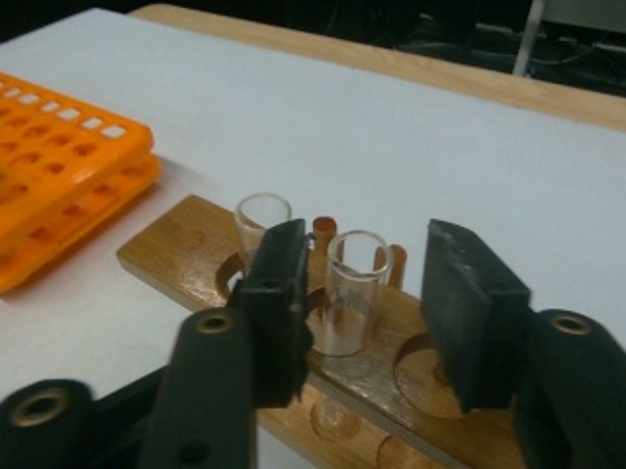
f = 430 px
Compute the depth of the spot at pixel [447, 141] in camera coordinates.
A. 15.0 centimetres B. 10.3 centimetres C. 31.6 centimetres D. 21.8 centimetres
Answer:
C
Distance from camera: which is greater, the spot at pixel [42, 133] or the spot at pixel [335, 22]?
A. the spot at pixel [335, 22] B. the spot at pixel [42, 133]
Answer:
A
Of the two, the spot at pixel [145, 286] and the spot at pixel [360, 47], which is closest to the camera?
A. the spot at pixel [145, 286] B. the spot at pixel [360, 47]
Answer:
A
Compute the depth of the spot at pixel [351, 438] in camera coordinates.
A. 16.0 centimetres B. 33.5 centimetres C. 7.6 centimetres D. 3.6 centimetres
Answer:
A
Estimate, in the real 3D scene, the distance from the spot at pixel [145, 286] to the spot at pixel [351, 438].
A. 14.1 centimetres B. 6.7 centimetres C. 20.5 centimetres D. 9.7 centimetres
Answer:
A
Say how far the spot at pixel [360, 47] is from the spot at pixel [335, 22].
A. 113.7 centimetres B. 502.4 centimetres C. 239.0 centimetres
Answer:
A
So is the spot at pixel [51, 286] further from the camera than 9.7 centimetres, would you say?
A. Yes B. No
Answer:
A
